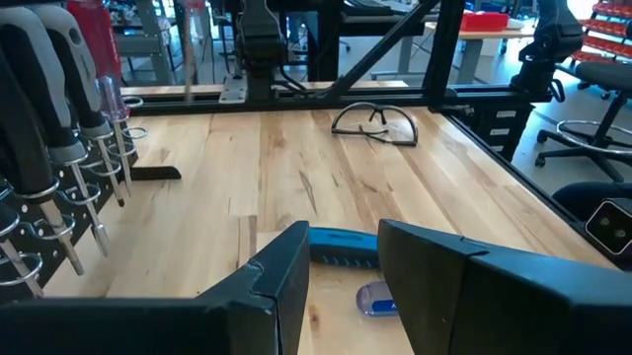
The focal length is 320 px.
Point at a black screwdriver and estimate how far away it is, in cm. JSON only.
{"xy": [32, 57], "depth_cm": 19.7}
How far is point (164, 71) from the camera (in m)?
1.992
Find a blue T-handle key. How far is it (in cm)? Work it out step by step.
Location: (341, 247)
Opposite edges: (342, 265), (346, 230)
Apparent size = sqrt((346 - 342)^2 + (265 - 230)^2) = 35 px
True size: about 3.4 cm
Depth = focal length * true size / apparent size = 320 * 3.4 / 35 = 31.1 cm
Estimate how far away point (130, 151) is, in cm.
34.1
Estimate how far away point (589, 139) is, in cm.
209.3
